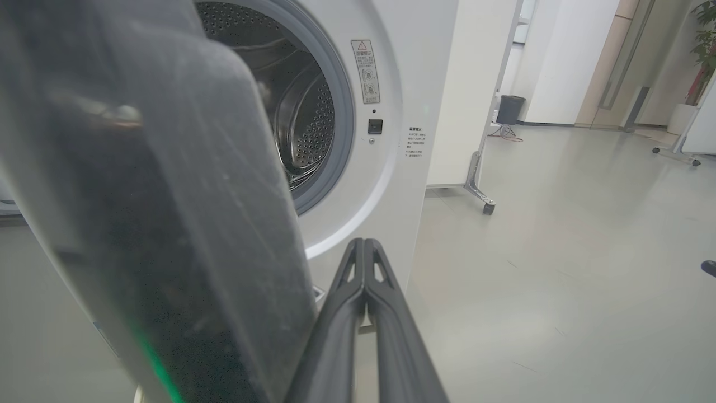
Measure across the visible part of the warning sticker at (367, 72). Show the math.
True span: about 8.5 cm
Endpoints: (360, 40), (374, 103)
Span in the image = sqrt((374 - 360)^2 + (103 - 40)^2) = 65 px
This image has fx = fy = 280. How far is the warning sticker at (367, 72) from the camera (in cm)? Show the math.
Distance = focal length * true span / span in the image = 280 * 8.5 / 65 = 36.6 cm
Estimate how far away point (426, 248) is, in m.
0.973
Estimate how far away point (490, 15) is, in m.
0.958
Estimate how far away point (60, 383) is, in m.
0.499
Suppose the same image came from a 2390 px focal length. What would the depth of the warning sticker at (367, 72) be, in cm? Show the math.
Distance = focal length * true span / span in the image = 2390 * 8.5 / 65 = 312.5 cm
